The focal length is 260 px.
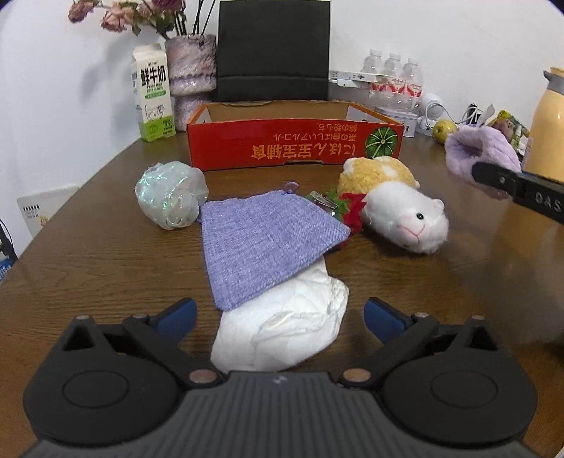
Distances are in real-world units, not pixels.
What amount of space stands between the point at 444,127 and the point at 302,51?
40.9 centimetres

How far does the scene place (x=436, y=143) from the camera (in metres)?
0.588

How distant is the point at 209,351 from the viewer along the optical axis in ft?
0.471

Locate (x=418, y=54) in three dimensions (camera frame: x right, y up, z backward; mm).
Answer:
(420, 551, -579)

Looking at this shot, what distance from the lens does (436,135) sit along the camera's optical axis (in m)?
0.587

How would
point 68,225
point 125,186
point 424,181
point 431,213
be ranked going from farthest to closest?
point 424,181 > point 125,186 > point 68,225 > point 431,213

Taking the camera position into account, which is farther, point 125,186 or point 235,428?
point 125,186

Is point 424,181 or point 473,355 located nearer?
point 473,355

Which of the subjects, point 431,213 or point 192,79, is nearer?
point 431,213

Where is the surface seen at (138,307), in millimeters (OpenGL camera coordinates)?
(-105, -53, -167)

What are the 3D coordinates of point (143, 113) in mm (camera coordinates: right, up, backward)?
(-309, 274, -487)

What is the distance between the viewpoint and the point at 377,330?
119 mm

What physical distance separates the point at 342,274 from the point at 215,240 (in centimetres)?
10.7

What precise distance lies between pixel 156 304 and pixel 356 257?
0.164 meters

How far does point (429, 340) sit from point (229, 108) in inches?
22.08

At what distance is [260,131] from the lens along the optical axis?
340mm

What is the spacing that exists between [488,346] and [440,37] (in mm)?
917

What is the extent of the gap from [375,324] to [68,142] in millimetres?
993

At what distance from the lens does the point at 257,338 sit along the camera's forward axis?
0.400ft

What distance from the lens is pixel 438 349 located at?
0.081 metres

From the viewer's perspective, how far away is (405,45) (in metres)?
0.565

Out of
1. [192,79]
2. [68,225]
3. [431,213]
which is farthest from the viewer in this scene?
[192,79]

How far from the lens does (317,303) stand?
0.461 feet
